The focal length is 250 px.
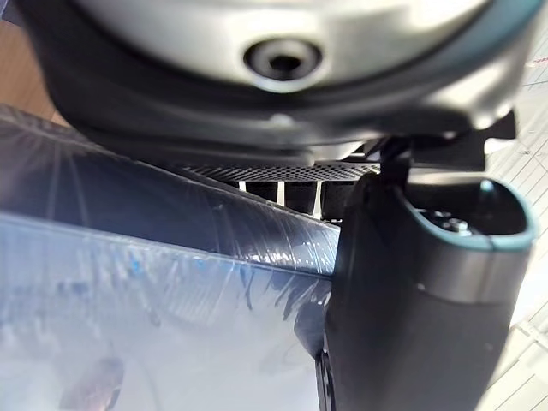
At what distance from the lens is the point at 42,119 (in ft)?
0.215

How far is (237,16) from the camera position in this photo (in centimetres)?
3.5

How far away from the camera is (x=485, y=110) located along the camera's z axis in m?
0.043

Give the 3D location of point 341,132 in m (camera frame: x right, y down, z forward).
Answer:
(0.011, -0.016, 0.047)

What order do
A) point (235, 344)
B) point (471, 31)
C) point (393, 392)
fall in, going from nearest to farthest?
1. point (471, 31)
2. point (393, 392)
3. point (235, 344)

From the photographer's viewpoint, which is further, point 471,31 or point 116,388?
point 116,388

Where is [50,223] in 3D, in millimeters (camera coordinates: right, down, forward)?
(-44, 0, 48)

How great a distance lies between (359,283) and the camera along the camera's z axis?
0.061 meters

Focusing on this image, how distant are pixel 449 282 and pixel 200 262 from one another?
0.172ft

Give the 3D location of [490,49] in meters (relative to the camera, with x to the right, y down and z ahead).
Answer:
(0.030, -0.025, 0.036)

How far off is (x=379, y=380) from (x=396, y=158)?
48mm

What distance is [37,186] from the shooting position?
51 mm

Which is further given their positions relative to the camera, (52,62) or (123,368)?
(123,368)

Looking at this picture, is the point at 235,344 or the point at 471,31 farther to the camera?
the point at 235,344

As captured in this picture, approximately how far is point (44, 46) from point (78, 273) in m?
0.042

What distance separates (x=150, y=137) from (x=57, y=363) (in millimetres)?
59

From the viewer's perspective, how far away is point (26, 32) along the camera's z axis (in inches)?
1.57

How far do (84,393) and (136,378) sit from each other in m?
0.013

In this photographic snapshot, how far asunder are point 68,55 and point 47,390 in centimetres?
7.7

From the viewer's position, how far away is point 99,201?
2.27 inches

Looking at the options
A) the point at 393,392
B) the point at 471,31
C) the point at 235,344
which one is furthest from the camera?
the point at 235,344

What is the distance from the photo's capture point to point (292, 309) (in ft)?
0.274

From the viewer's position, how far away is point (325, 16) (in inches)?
1.38
